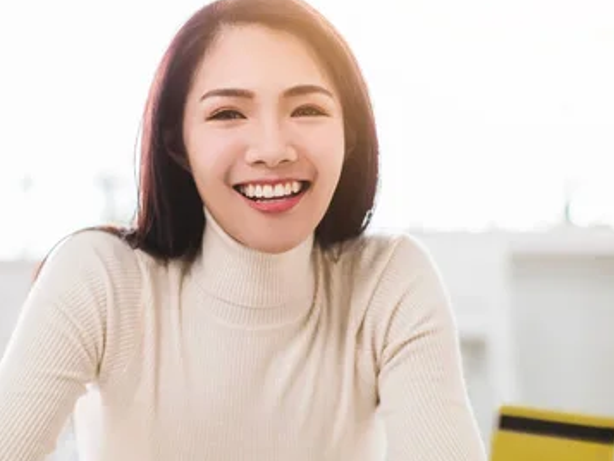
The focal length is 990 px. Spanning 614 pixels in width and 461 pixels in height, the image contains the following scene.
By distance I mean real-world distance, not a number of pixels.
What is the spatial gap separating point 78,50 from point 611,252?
176 cm

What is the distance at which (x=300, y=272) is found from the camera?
1.30 m

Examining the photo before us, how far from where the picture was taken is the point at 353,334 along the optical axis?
128 cm

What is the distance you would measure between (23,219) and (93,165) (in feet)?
0.93

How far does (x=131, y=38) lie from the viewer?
3.19 meters

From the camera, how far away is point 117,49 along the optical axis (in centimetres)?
318

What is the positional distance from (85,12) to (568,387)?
1.92m

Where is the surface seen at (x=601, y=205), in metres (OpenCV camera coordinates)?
(0.92, -0.08, 3.17)

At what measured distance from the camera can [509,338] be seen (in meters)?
2.81

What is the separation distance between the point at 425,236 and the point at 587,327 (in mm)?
640

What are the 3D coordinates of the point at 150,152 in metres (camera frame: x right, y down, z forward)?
(-0.21, -0.10, 1.30)

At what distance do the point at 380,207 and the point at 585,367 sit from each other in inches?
31.1

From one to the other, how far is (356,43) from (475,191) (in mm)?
602

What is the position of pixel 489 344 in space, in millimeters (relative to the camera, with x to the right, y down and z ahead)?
(505, 317, 2788)

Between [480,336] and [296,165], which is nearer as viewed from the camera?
[296,165]

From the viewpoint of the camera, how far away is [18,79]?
3164mm

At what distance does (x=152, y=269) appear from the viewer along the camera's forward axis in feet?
4.29

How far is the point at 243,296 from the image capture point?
1.28 meters

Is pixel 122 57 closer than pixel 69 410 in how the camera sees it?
No

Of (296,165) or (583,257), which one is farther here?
(583,257)

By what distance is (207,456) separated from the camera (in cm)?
125
